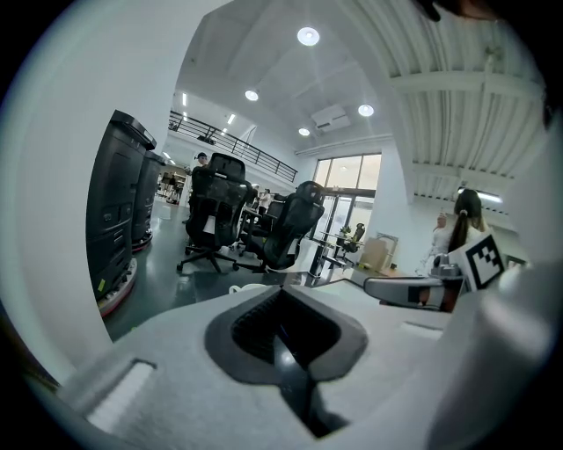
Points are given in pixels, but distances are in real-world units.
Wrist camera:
distance from pixel (392, 252) to pixel (182, 228) is roughly 18 ft
From pixel (223, 159) to pixel (256, 136) it is 19 ft.
Depth comparison of pixel (392, 252) and pixel (218, 251): the farther is pixel (392, 252).
Pixel (223, 159) lies at roughly 3 ft from the camera.
